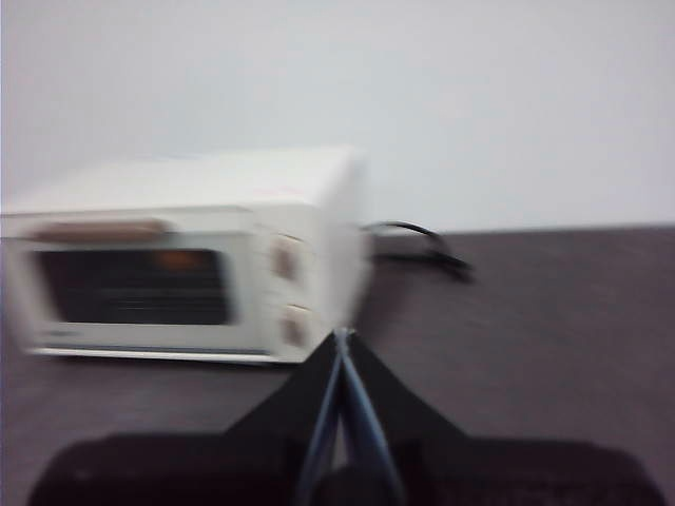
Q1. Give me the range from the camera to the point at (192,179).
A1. Approximately 516 mm

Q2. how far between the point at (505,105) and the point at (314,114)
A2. Approximately 301 mm

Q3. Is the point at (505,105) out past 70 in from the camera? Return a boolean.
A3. False

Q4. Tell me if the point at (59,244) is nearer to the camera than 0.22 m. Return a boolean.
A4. False

